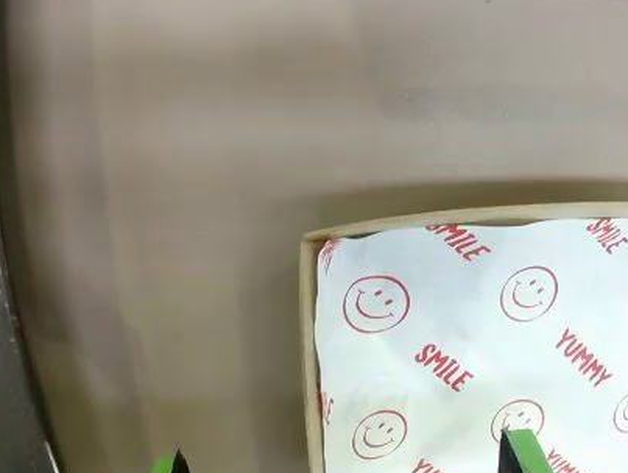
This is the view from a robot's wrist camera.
distance camera the surface at [50, 122]
(in m)
0.146 metres.
How far does the surface at [566, 55] sit from the surface at [539, 341]? (in m)
0.085 metres.
How far into the scene is the surface at [432, 127], counting from the camera? (in m)
0.147 metres.
Camera distance of the surface at [603, 74]? (in m)
0.142 metres.
How far back from the lens is the surface at [130, 102]? (in m)
0.145 metres.
